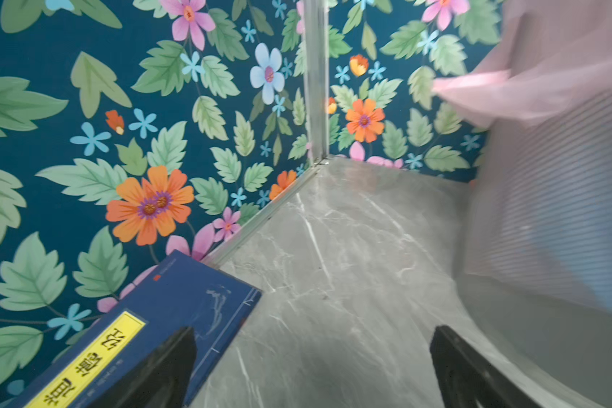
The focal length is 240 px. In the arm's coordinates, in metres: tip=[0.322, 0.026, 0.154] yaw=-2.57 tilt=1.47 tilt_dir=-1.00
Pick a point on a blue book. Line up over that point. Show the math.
Blue book: at (162, 321)
Spot straight below the gripper: below the image
Gap right in the image ≈ -0.157 m
Gap up in the image ≈ 0.098 m
Image right, in the arm's axes = (cos(yaw), sin(yaw)) = (cos(-2.57), sin(-2.57)) = (-0.841, -0.541)
Image up, in the arm's axes = (-sin(yaw), cos(yaw)) = (0.541, -0.841)
Move = gap right * image right + gap up * image up = -0.157 * (-0.841, -0.541) + 0.098 * (0.541, -0.841) = (0.185, 0.003) m
Target = tip + move = (0.322, 0.026) + (0.185, 0.003) = (0.507, 0.029) m
Length of the move = sqrt(0.185^2 + 0.003^2) = 0.185 m
Lined up before the move (within 0.02 m)? 0.185 >= 0.02, so no
